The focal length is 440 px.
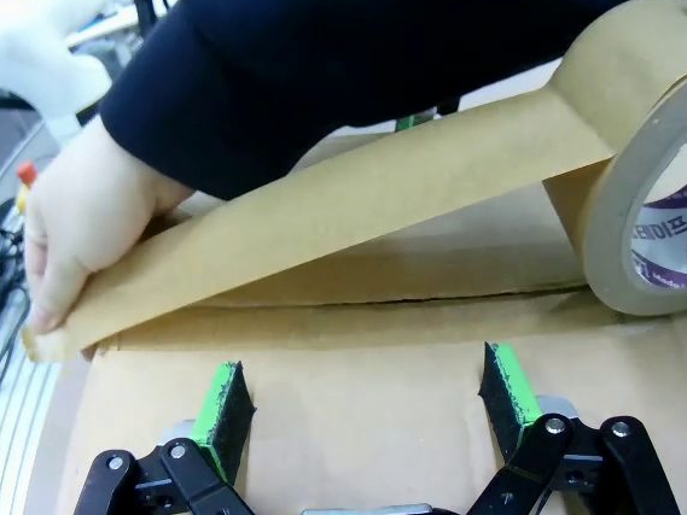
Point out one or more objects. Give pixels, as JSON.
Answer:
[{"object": "tape roll", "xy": [656, 169]}]

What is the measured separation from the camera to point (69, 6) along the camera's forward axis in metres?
0.434

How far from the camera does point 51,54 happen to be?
16.81 inches

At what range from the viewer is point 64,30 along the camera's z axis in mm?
450

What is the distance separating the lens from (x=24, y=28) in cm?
36.6

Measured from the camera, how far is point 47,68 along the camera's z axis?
43.1 cm

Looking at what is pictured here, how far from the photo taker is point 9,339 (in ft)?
1.770
